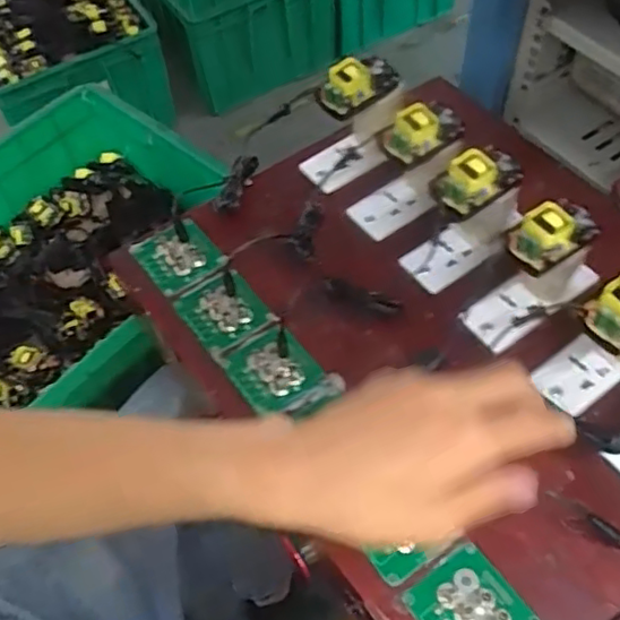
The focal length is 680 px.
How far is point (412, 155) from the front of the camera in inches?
21.45

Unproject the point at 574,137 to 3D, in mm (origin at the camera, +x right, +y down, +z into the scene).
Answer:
(289, -189, 745)

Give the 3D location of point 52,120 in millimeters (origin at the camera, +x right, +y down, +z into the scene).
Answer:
(-393, -289, 1044)

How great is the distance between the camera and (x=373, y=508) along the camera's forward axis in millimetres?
338

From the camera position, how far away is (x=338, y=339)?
56.5 cm

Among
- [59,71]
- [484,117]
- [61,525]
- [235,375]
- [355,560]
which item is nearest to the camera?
[61,525]

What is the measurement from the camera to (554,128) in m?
0.755

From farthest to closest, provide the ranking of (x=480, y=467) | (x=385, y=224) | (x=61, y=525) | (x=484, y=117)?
(x=484, y=117), (x=385, y=224), (x=61, y=525), (x=480, y=467)

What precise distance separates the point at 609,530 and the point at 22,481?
0.364 meters

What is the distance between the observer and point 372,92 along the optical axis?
591mm

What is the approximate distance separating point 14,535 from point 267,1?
153.8 centimetres

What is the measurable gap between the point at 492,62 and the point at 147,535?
0.600m

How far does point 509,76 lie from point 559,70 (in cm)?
7.4

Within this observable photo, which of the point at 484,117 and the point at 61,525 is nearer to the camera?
the point at 61,525

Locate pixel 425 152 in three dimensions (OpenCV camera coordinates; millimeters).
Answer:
(93, -127, 546)

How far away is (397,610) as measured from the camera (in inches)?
17.08

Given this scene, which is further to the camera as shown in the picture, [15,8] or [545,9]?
[15,8]

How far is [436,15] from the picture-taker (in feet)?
6.483

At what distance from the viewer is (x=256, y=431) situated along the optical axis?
36.1cm

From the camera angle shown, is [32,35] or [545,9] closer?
[545,9]

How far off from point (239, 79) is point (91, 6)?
392 millimetres

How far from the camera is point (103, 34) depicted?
1576 millimetres

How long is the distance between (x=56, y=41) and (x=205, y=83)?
0.393 meters
